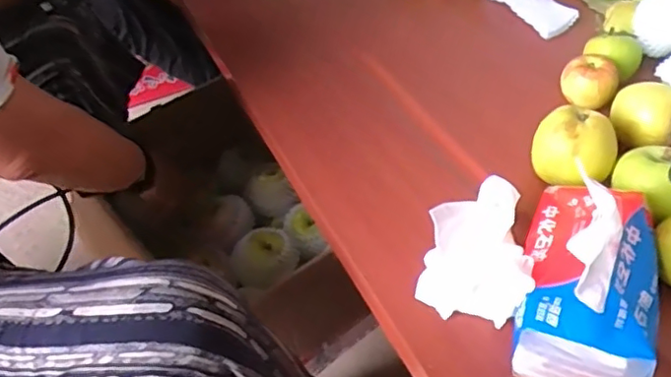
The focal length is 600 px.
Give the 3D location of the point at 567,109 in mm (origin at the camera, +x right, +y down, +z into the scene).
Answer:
(206, -70, 516)

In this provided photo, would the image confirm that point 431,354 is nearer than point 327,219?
Yes

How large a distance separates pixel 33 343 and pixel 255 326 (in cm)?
15.8

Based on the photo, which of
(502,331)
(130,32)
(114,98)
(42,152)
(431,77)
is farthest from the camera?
(130,32)

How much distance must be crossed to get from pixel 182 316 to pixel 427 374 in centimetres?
18.6

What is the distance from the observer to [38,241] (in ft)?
3.974

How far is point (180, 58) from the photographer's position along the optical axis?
1085 millimetres

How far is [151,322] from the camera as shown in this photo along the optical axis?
1.410ft

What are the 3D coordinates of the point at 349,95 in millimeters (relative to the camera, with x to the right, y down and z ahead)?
(16, -103, 662)

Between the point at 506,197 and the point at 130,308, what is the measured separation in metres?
0.292

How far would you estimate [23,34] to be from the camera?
0.721m

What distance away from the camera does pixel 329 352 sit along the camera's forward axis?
872 millimetres

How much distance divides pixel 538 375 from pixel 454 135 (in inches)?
10.81

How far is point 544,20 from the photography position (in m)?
0.729

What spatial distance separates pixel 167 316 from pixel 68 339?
0.070 metres

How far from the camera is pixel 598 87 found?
1.921 feet

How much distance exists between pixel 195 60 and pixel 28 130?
630mm

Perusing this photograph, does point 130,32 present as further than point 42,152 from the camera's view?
Yes

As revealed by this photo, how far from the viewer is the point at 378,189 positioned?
568mm

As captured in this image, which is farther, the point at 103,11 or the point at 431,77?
the point at 103,11

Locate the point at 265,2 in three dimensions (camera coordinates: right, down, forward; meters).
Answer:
(-0.095, -0.255, 0.818)

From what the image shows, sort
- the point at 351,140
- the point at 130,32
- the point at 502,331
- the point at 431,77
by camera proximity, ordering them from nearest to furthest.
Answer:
the point at 502,331
the point at 351,140
the point at 431,77
the point at 130,32

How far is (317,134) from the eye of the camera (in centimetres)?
60.8
